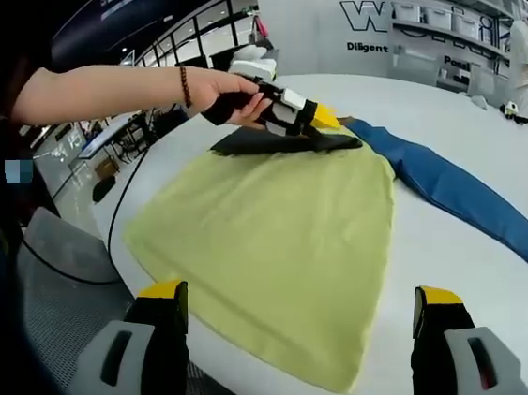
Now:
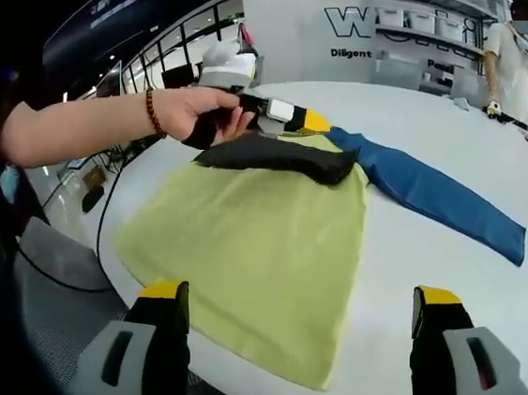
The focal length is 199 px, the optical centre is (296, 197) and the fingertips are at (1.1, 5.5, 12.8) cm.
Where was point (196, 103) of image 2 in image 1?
[221, 83]
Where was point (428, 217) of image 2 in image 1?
[454, 216]
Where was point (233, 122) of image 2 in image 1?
[252, 103]
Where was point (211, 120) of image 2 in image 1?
[230, 102]
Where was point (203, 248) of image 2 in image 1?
[220, 241]
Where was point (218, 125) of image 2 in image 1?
[236, 107]
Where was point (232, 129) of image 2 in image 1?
[249, 109]
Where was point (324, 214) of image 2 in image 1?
[350, 208]
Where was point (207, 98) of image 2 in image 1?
[231, 82]
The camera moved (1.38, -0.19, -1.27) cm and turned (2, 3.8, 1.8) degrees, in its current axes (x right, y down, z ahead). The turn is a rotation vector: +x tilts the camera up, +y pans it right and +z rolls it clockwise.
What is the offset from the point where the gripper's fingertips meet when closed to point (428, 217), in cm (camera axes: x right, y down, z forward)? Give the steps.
In image 1: (454, 216)
Lens distortion: too large to triangulate
Depth by eye ≈ 21.0 cm
Right of the camera ≈ 16.6 cm
Down from the camera ≈ 2.6 cm
Offset = (right, down, depth) - fingertips = (16.6, 2.6, 21.0) - (1.1, 5.5, 12.8) = (15.5, -2.9, 8.2) cm
Between the fingers? no
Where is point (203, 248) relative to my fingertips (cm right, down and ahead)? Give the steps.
In image 1: (220, 241)
Lens distortion: too large to triangulate
Depth by eye ≈ 21.0 cm
Right of the camera ≈ -10.9 cm
Down from the camera ≈ 6.0 cm
Offset = (right, down, depth) - fingertips = (-10.9, 6.0, 21.0) - (1.1, 5.5, 12.8) = (-12.0, 0.5, 8.2) cm
Between the fingers? no
